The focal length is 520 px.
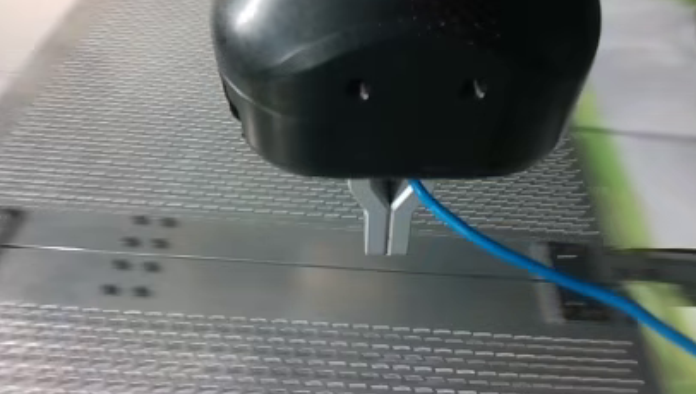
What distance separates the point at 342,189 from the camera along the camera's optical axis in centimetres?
62.7

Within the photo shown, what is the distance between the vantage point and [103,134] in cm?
66.6

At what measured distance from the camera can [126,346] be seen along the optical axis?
18.63 inches

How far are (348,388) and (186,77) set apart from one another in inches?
20.05

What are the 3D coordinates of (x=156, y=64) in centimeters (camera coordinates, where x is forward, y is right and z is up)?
(77.6, -28.0, 19.5)

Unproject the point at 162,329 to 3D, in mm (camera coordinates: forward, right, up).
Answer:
(487, -175, -125)

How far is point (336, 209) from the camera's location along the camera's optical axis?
1.978ft

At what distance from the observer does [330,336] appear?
1.619ft

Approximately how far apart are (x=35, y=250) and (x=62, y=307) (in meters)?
0.082

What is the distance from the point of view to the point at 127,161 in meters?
0.635

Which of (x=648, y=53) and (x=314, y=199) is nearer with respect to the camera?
(x=314, y=199)

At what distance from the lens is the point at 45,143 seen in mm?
648

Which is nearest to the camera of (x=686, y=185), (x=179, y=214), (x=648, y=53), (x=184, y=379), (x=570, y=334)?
(x=184, y=379)

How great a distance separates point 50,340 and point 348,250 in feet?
0.970

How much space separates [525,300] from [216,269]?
321 mm

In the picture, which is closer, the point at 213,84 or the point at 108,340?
the point at 108,340

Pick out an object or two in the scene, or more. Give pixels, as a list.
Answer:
- cable (528, 266)

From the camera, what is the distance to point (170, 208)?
1.932ft
